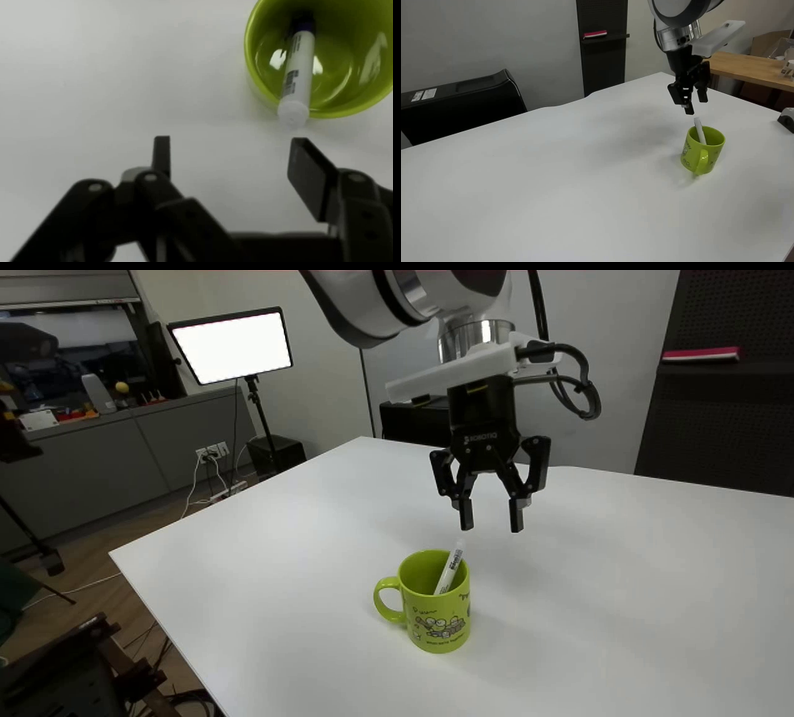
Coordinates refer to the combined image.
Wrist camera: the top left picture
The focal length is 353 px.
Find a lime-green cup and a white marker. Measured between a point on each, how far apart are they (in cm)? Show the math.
Lime-green cup: pixel (370, 3), depth ≈ 20.3 cm
White marker: pixel (299, 63), depth ≈ 19.9 cm
Offset in the image plane ≈ 5.5 cm
Depth offset = 20.3 − 19.9 = 0.4 cm
Total distance = √(offset in the image plane² + depth offset²) = √(5.5² + 0.4²) = 5.5 cm
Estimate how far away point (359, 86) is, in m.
0.241
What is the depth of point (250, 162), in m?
0.291
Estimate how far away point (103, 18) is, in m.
0.322
